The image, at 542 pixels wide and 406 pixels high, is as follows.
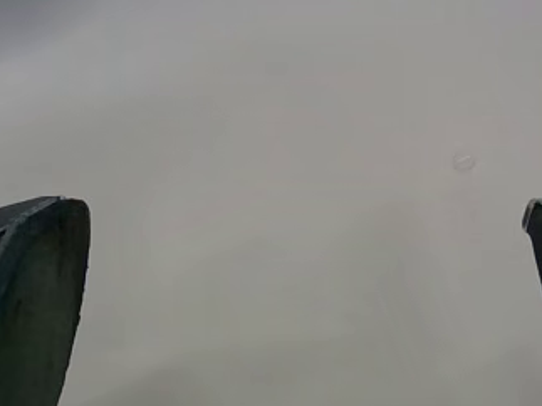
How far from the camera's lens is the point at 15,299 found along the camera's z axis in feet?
0.22

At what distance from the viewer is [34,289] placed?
0.241 feet

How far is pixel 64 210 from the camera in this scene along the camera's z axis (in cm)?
8.8

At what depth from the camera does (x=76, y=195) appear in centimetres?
14.2

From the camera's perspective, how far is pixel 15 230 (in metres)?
0.07
